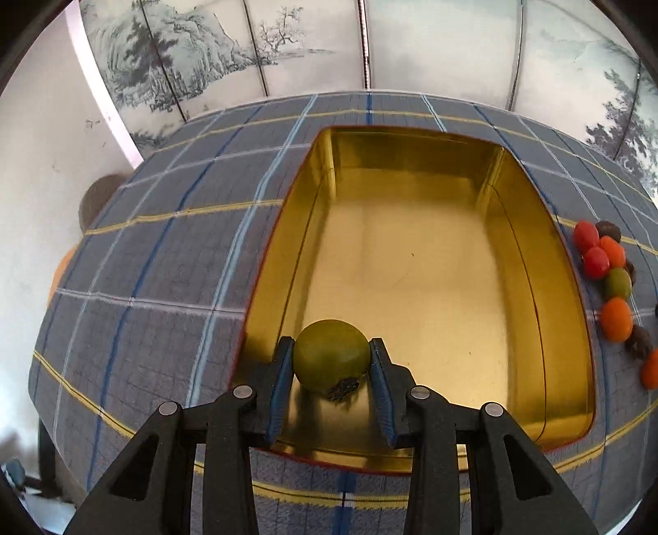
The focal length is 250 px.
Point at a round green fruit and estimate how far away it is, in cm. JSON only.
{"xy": [331, 354], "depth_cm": 10.4}
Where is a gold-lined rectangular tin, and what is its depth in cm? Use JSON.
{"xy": [530, 230], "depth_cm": 14.1}
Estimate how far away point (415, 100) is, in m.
0.35
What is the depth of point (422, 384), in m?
0.12
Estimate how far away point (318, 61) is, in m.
0.63
